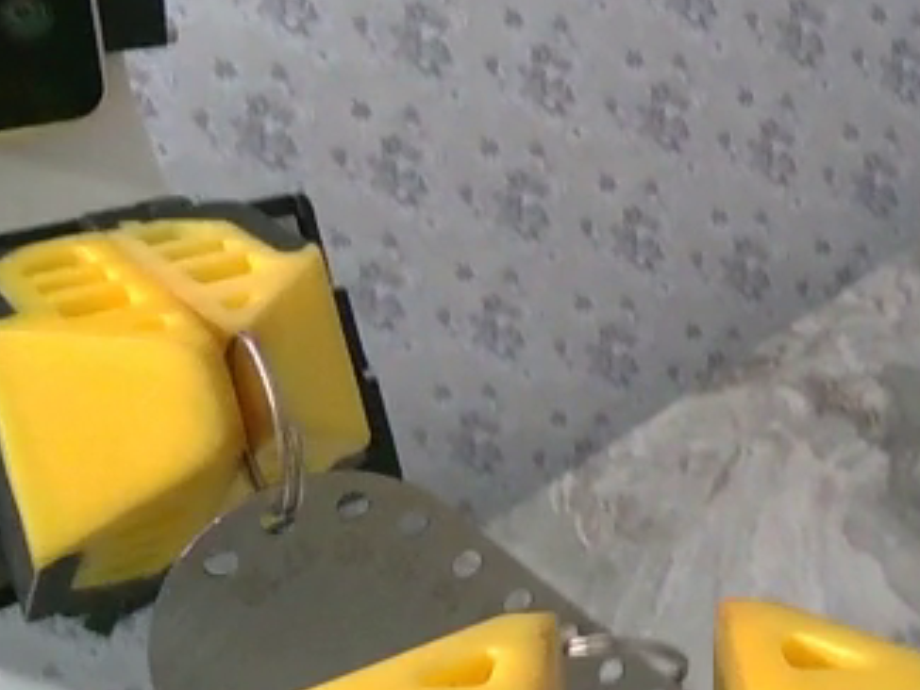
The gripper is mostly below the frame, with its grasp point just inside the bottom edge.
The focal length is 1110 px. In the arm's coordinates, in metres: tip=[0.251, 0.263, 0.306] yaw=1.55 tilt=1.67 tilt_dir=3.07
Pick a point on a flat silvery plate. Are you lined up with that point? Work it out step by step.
Flat silvery plate: at (326, 581)
Spot straight below the gripper: below the image
Gap right in the image ≈ -0.043 m
Gap up in the image ≈ 0.039 m
Image right, in the arm's axes = (cos(yaw), sin(yaw)) = (cos(1.55), sin(1.55)) = (0.021, 1.000)
Image up, in the arm's axes = (-sin(yaw), cos(yaw)) = (-1.000, 0.021)
Move = gap right * image right + gap up * image up = -0.043 * (0.021, 1.000) + 0.039 * (-1.000, 0.021) = (-0.040, -0.042) m
Target = tip + move = (0.251, 0.263) + (-0.040, -0.042) = (0.211, 0.221) m
Length of the move = sqrt((-0.040)^2 + (-0.042)^2) = 0.058 m
Lined up (within 0.02 m)? 0.058 >= 0.02, so no
